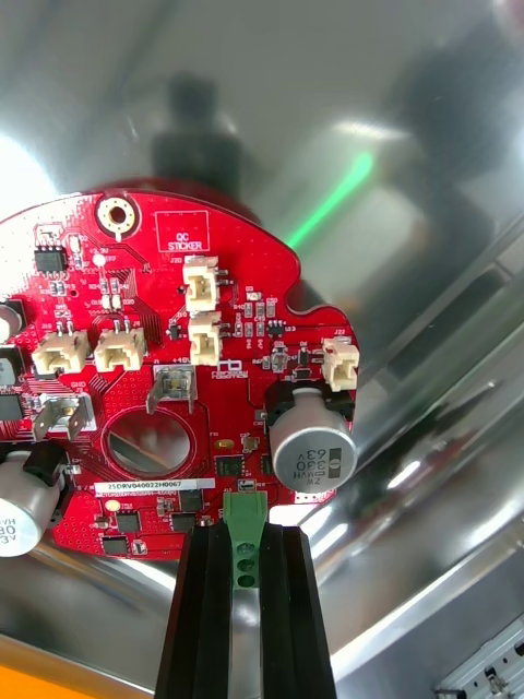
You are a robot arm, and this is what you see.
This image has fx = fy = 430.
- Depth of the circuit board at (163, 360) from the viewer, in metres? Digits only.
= 0.095
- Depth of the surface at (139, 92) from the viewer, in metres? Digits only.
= 0.089
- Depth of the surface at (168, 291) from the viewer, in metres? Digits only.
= 0.089
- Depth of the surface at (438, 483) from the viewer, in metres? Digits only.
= 0.127
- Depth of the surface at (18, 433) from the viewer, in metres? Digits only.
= 0.099
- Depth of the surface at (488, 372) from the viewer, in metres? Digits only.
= 0.123
